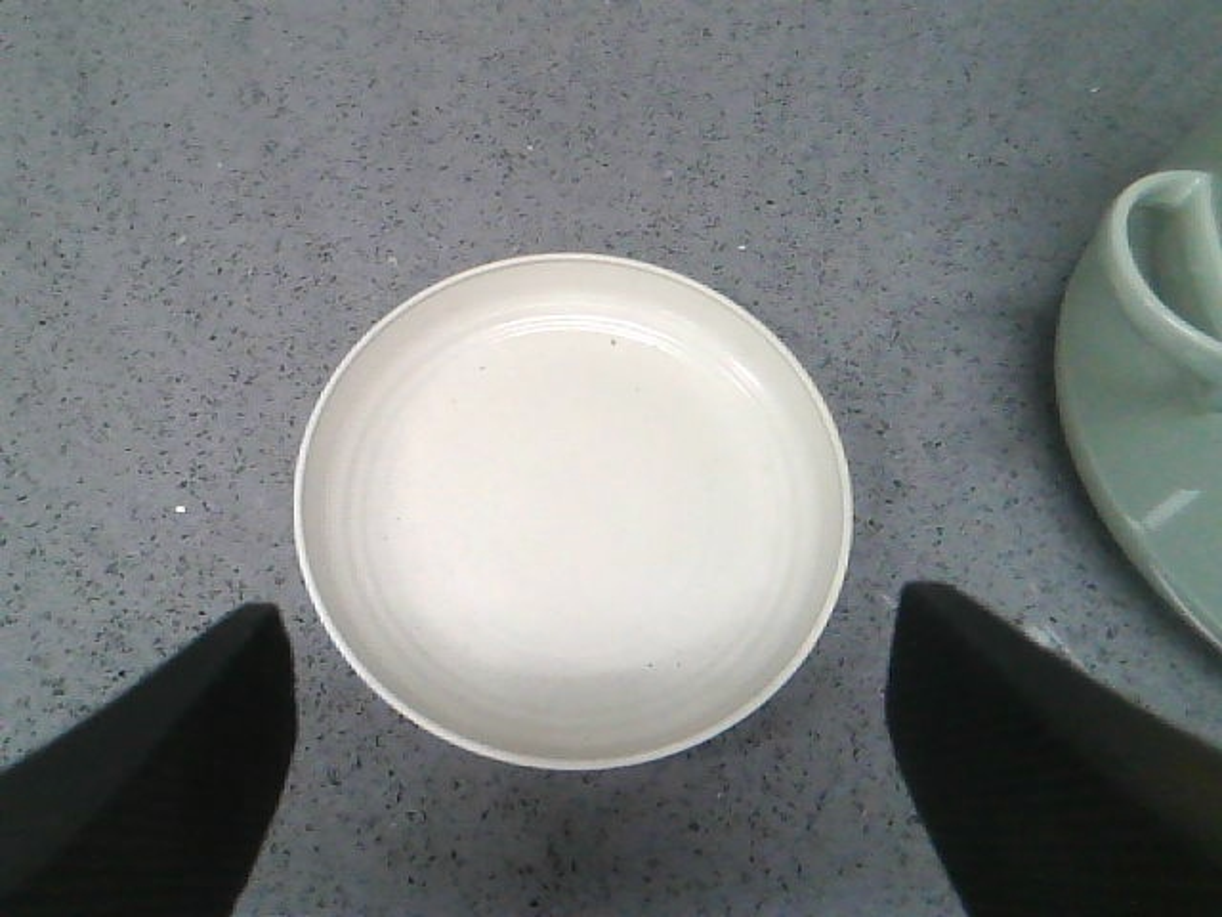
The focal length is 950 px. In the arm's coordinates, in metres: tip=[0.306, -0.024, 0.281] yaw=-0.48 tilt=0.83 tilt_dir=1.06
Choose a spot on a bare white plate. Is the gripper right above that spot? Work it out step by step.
Bare white plate: at (575, 505)
Where the gripper would land: (553, 793)
Error right in the picture ≈ 0.006 m
Error up in the picture ≈ 0.097 m
Picture right, in the arm's axes = (cos(yaw), sin(yaw)) = (cos(-0.48), sin(-0.48)) = (0.887, -0.462)
Picture up, in the arm's axes = (-sin(yaw), cos(yaw)) = (0.462, 0.887)
Move = error right · picture right + error up · picture up = 0.006 · (0.887, -0.462) + 0.097 · (0.462, 0.887) = (0.050, 0.083) m
Target = tip + move = (0.306, -0.024) + (0.050, 0.083) = (0.356, 0.059) m
Distance to move = √(0.050² + 0.083²) = 0.097 m
Lined up (within 0.02 m)? 0.097 ≥ 0.02, so no
